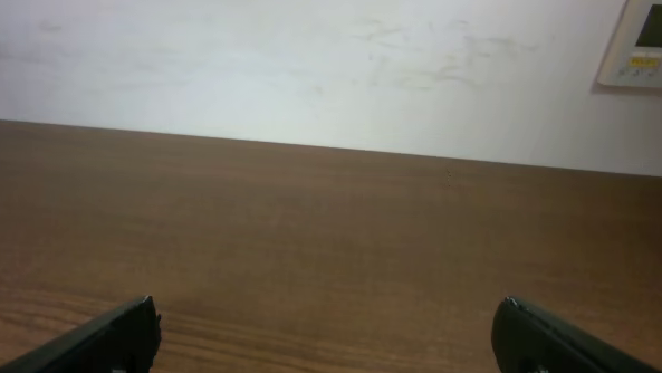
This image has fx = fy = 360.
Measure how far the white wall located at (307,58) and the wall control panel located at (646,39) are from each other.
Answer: It's about 478 mm.
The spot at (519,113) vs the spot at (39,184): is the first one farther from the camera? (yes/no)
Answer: yes
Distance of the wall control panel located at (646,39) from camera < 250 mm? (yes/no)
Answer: no
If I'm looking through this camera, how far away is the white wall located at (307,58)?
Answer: 570 mm from the camera.
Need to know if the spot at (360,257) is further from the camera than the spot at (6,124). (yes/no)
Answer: no
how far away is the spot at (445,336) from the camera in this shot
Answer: Maybe 305 mm.
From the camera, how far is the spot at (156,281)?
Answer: Its depth is about 341 mm.
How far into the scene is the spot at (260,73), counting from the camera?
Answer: It's about 588 mm away.
